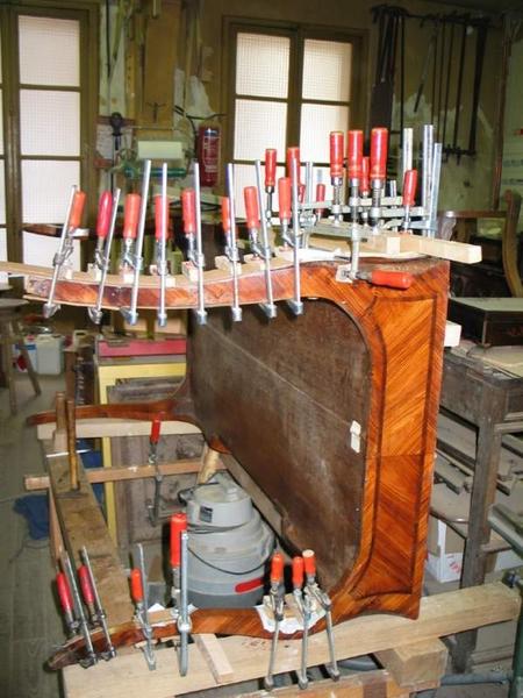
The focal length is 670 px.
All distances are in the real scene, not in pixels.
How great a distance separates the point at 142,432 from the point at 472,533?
1115mm

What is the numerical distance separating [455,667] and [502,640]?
0.20 metres

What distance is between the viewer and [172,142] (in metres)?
3.97

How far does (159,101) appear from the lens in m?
5.14

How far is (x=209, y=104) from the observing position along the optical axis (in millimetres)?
5746

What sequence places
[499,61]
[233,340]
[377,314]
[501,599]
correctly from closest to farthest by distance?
1. [377,314]
2. [501,599]
3. [233,340]
4. [499,61]

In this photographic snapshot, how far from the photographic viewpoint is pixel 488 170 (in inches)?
260

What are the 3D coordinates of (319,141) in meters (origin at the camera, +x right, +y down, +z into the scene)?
(0.55, -1.97, 6.34)

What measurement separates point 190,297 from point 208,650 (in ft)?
1.99

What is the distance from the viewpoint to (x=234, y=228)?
113 cm

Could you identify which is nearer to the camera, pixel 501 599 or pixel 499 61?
pixel 501 599

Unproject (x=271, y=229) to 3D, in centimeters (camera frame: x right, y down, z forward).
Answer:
(2, -28, 154)

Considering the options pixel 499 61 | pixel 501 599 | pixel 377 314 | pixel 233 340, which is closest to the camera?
pixel 377 314

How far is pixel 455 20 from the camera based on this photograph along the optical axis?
244 inches

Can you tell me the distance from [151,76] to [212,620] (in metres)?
4.75

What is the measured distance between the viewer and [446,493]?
2.21 m

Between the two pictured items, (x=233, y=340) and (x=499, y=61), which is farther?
(x=499, y=61)

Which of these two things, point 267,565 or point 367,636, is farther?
point 267,565

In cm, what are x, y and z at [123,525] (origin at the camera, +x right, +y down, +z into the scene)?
(-60, 77, 292)

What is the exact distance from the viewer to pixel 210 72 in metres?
5.67

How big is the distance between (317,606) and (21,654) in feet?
5.48

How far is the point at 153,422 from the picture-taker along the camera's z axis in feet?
7.30

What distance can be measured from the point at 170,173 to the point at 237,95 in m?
2.49
